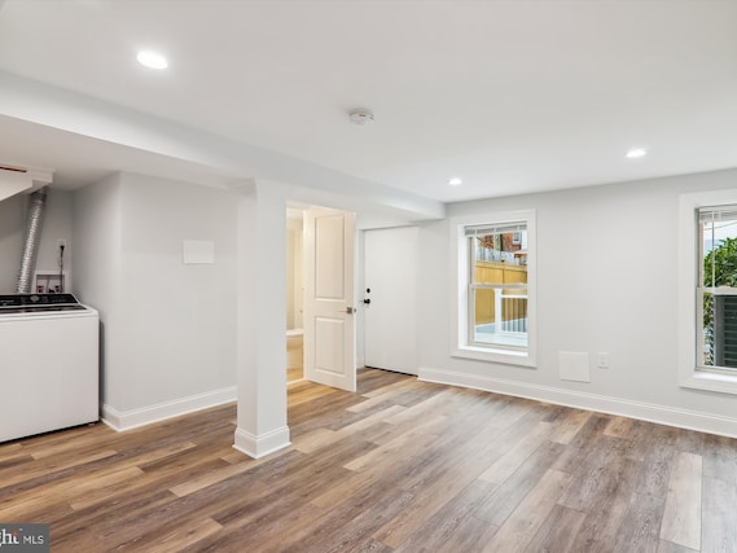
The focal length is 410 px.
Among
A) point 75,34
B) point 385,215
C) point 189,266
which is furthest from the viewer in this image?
point 385,215

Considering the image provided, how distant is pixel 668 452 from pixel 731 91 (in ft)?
8.16

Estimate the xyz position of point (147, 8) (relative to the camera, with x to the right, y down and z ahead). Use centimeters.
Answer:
(-77, -93, 145)

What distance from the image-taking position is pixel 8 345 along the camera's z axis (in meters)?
3.18

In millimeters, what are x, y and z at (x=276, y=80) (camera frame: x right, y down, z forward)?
(-434, -926, 1964)

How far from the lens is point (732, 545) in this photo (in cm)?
199

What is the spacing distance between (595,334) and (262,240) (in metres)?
3.28

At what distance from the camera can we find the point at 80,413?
11.4ft

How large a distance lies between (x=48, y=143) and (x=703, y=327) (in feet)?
16.7

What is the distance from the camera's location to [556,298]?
4.28m

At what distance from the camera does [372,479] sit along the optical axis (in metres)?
2.64

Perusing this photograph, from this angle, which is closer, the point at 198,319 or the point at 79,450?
the point at 79,450

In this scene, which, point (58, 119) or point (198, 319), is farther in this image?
point (198, 319)

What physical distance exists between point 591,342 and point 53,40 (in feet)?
14.8

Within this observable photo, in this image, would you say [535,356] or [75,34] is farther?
[535,356]

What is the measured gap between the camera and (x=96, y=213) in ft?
12.3

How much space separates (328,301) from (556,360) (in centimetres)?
259

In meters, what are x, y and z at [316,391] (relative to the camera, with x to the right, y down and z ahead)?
(-0.58, 1.30, 4.67)

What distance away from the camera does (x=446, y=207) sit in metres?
5.05

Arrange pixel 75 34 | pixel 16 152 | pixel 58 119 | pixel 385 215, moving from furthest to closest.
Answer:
pixel 385 215 → pixel 16 152 → pixel 58 119 → pixel 75 34

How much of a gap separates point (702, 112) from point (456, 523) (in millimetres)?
2628

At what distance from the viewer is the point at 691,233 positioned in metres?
3.57

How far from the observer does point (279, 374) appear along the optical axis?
316 cm
